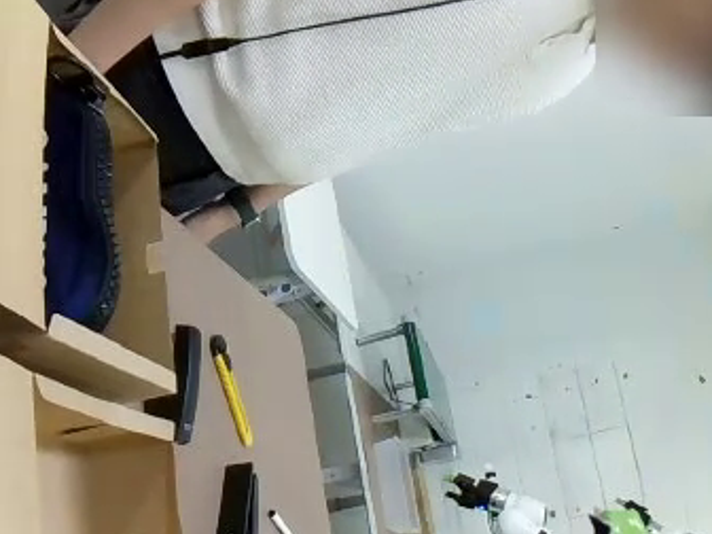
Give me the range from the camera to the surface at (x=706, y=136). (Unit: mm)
3372

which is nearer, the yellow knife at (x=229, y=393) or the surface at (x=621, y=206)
yellow knife at (x=229, y=393)

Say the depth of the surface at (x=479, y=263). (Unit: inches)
160.4

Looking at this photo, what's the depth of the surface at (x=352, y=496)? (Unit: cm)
219.6

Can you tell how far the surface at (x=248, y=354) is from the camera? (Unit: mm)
1042

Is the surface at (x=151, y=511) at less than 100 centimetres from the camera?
yes

